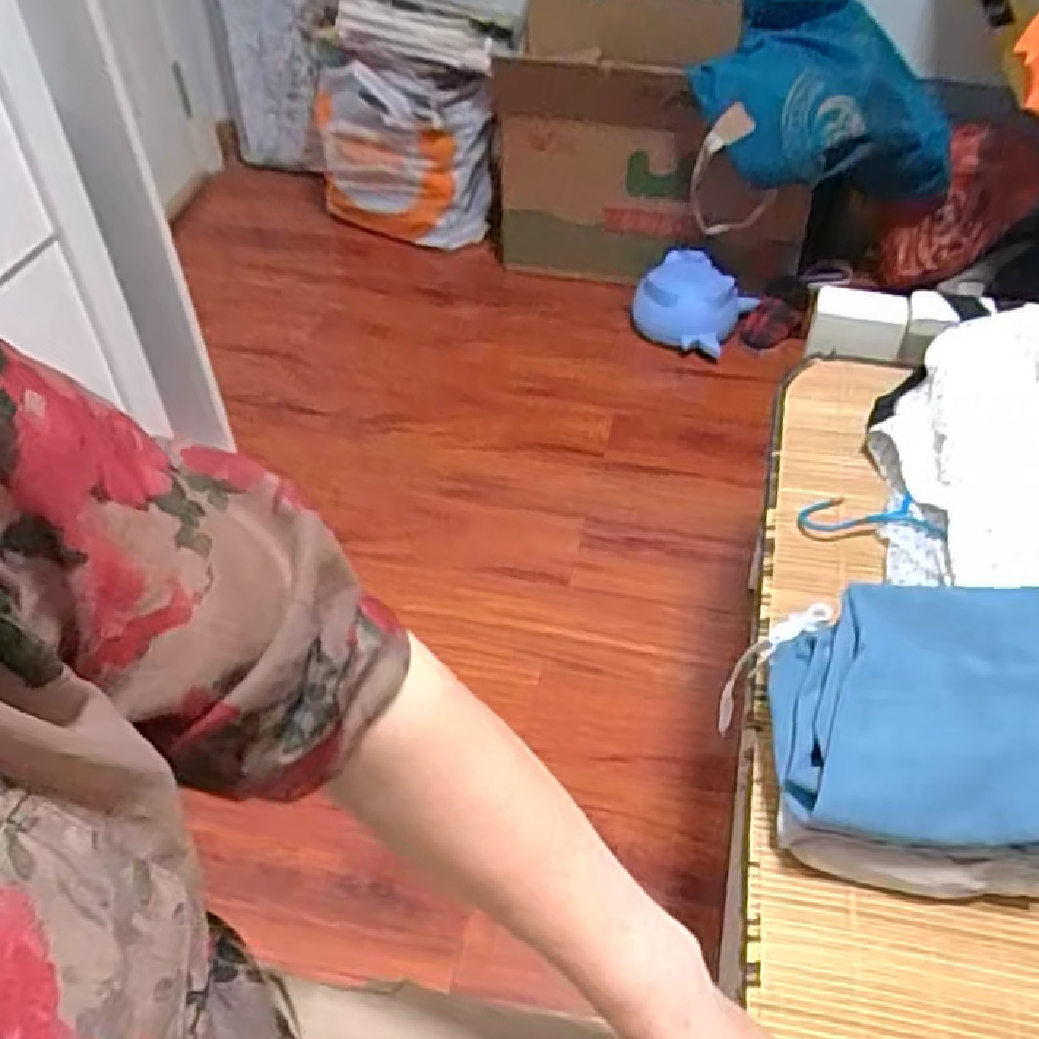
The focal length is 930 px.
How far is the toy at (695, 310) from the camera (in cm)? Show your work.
Endpoints: (643, 276), (728, 338)
Real size ≈ 20.1 cm
Size in the image = √((728 - 643)² + (338 - 276)²) = 105 px
Depth = focal length × real size / size in the image = 930 × 20.1 / 105 = 178.0 cm
